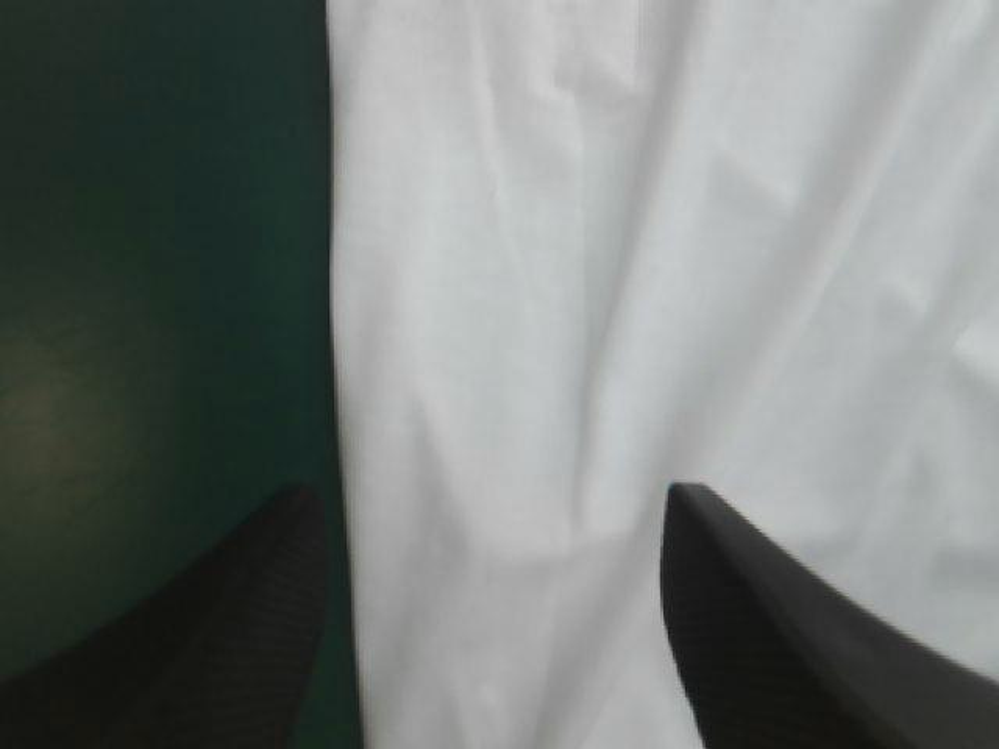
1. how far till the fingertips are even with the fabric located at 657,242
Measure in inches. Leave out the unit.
6.2
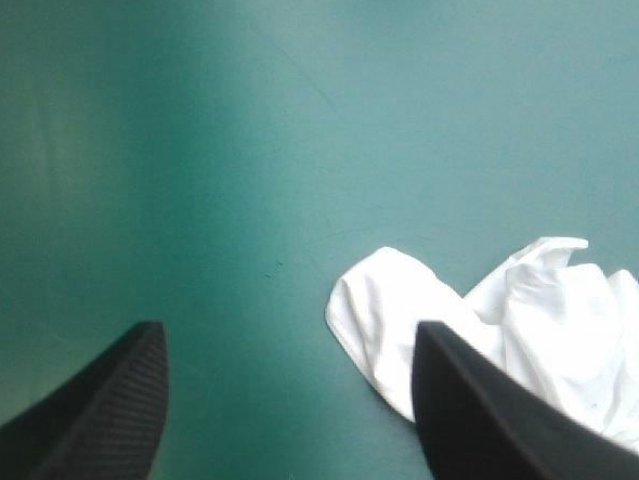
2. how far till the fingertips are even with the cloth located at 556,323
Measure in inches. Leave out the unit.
8.7
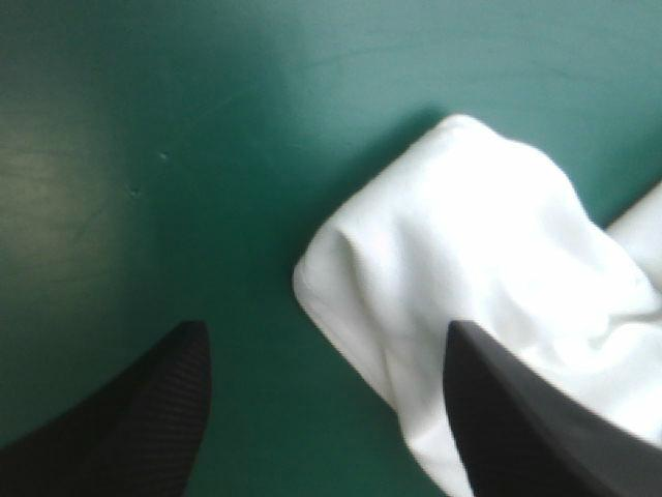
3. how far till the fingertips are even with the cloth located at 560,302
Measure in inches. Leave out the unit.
1.5
